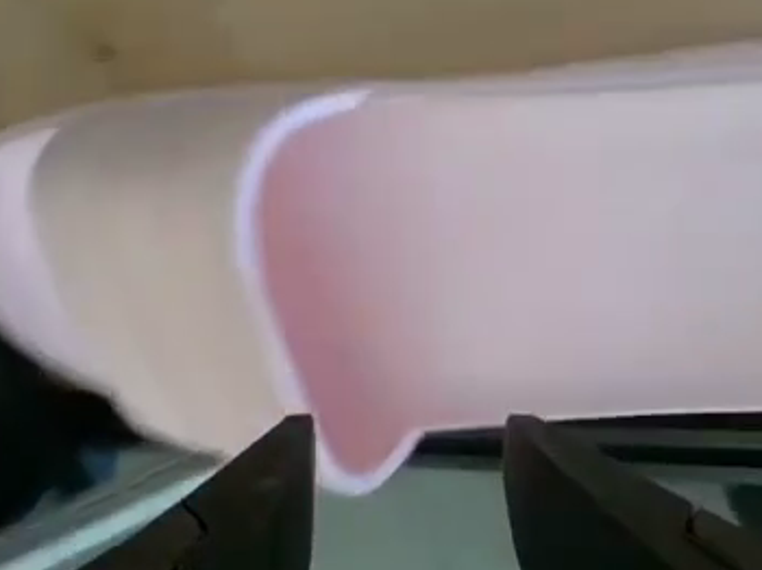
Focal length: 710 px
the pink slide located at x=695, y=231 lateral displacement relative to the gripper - 8.0cm to the right
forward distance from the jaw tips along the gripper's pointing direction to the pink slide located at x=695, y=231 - 7.2cm
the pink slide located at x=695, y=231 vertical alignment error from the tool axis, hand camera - 1.7cm up
